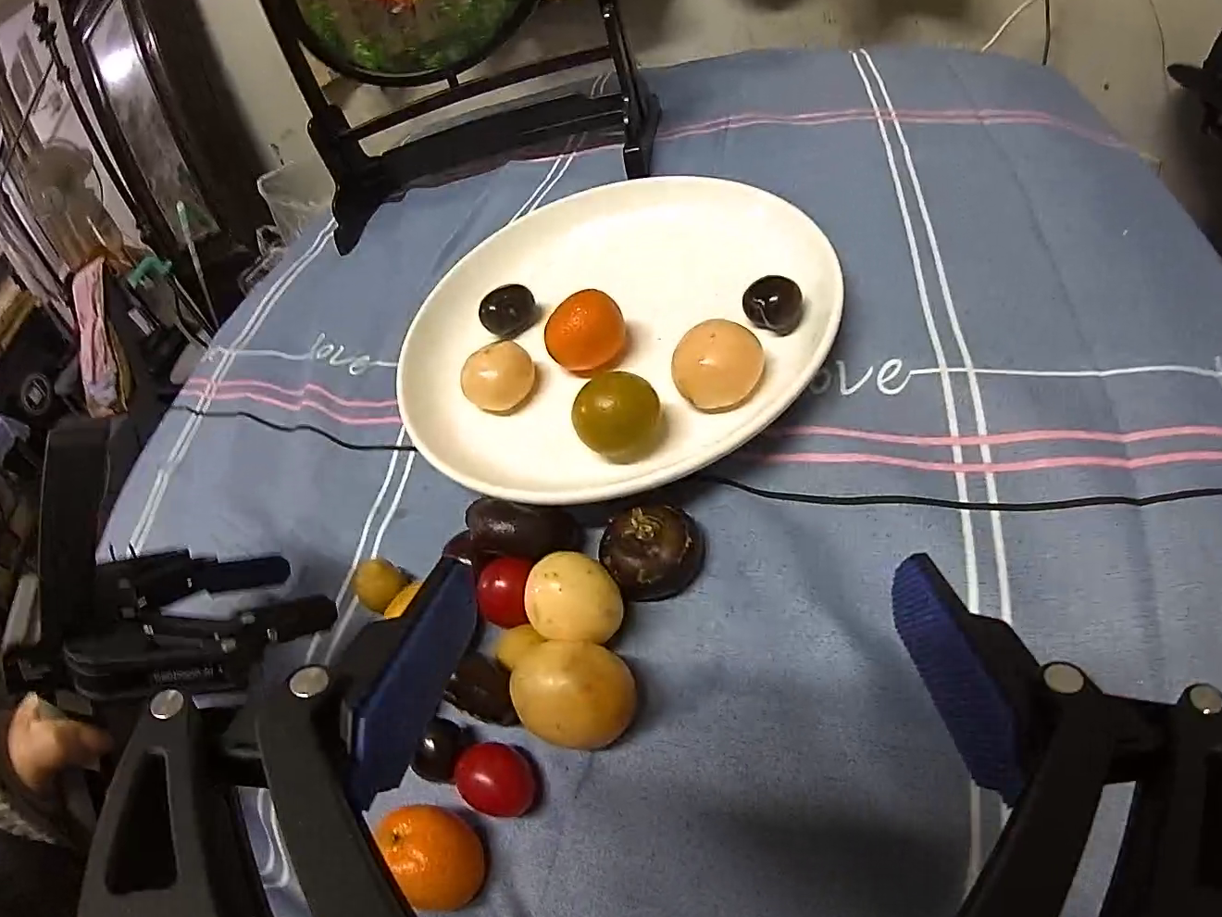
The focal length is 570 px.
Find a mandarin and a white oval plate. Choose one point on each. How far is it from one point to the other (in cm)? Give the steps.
Mandarin: at (584, 327), depth ≈ 28.9 cm
White oval plate: at (677, 247), depth ≈ 36.3 cm
Difference in the image plane ≈ 7.8 cm
Depth difference = 36.3 − 28.9 = 7.4 cm
Distance = √(difference in the image plane² + depth difference²) = √(7.8² + 7.4²) = 10.8 cm
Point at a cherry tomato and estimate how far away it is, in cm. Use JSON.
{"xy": [492, 774], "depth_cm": 16.9}
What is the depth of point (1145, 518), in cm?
18.4
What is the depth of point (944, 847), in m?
0.135
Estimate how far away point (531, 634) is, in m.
0.209
